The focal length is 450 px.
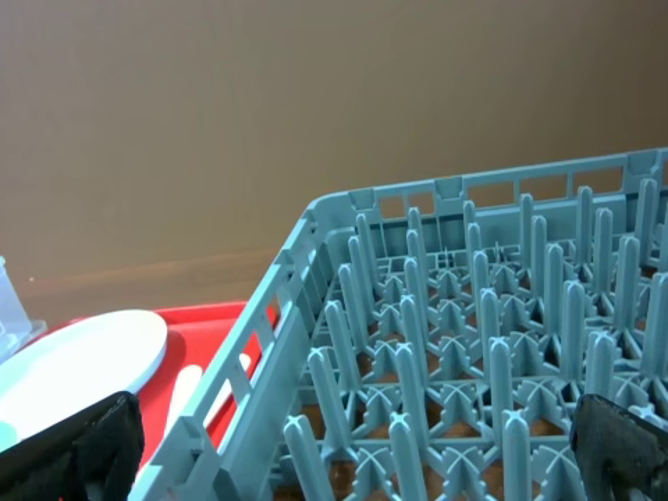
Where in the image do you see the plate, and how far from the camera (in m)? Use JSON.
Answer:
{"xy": [56, 369], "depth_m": 0.465}

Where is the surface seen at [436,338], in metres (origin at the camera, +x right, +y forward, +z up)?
(0.087, 0.379, -0.075)

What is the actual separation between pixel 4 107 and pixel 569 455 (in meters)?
0.756

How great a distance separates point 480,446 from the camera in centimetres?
27.4

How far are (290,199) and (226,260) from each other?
129 millimetres

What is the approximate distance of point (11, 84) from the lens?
24.06 inches

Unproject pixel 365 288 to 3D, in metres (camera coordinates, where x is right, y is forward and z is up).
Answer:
(0.029, 0.419, -0.036)

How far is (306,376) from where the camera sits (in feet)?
1.198

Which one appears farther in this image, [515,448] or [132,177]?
[132,177]

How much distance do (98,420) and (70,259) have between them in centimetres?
73.9

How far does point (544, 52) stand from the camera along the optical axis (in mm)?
506

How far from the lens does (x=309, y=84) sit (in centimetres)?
55.8

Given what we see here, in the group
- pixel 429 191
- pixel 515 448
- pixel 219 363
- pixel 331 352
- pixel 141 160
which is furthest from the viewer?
pixel 141 160

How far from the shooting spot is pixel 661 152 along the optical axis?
1.374 feet

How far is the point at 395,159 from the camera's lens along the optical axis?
584mm

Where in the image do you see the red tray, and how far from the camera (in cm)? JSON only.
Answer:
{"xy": [202, 336], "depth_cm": 48.0}

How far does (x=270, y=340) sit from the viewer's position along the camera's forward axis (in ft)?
1.094

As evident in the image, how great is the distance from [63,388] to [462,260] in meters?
0.412

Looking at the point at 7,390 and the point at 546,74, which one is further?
the point at 546,74
